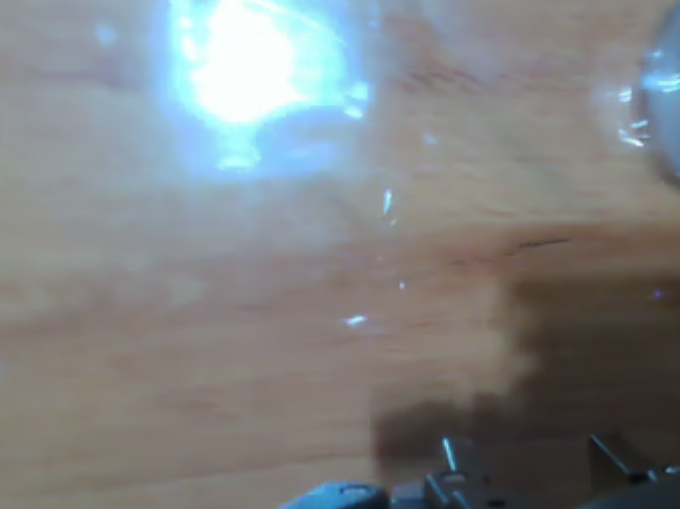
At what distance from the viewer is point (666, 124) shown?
0.34 meters

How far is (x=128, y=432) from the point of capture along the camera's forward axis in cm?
35.2

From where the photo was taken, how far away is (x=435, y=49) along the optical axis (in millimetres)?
338

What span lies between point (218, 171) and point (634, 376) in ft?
0.58

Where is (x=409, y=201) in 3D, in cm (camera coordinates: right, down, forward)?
(2.6, -2.0, 34.3)

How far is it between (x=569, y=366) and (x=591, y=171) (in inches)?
2.93

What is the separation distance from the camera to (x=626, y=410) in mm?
348

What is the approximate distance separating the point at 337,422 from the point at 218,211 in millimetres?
92

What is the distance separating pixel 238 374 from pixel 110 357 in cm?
4.8

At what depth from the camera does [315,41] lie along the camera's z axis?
1.112ft

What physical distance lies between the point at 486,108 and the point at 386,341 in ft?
0.31

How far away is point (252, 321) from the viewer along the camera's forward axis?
348mm

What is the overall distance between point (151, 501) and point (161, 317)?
0.233 feet

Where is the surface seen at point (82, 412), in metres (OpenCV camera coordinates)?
(-0.097, 0.060, 0.352)

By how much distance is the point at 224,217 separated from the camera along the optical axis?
34.5 centimetres

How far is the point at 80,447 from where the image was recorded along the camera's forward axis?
35.3cm

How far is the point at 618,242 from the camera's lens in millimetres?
342

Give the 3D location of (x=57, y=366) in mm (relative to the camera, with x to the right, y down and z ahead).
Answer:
(-106, 42, 351)
